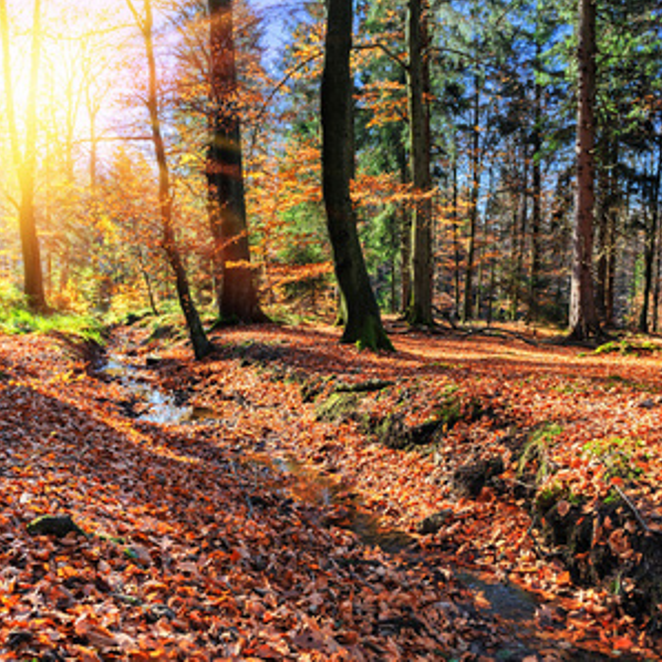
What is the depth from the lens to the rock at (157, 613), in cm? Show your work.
Edges: (143, 614), (173, 611)
Real size across the line of sight: about 18.9 cm
Size in the image = sqrt((173 - 143)^2 + (614 - 611)^2) = 30 px
Focal length: about 480 px
Distance from the camera = focal length * real size / size in the image = 480 * 18.9 / 30 = 302.4 cm
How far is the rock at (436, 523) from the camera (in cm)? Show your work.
Edges: (420, 534), (447, 509)
Real size across the line of sight: about 41.1 cm
Size in the image = sqrt((447 - 420)^2 + (534 - 509)^2) = 37 px
Distance from the camera = focal length * real size / size in the image = 480 * 41.1 / 37 = 533.2 cm
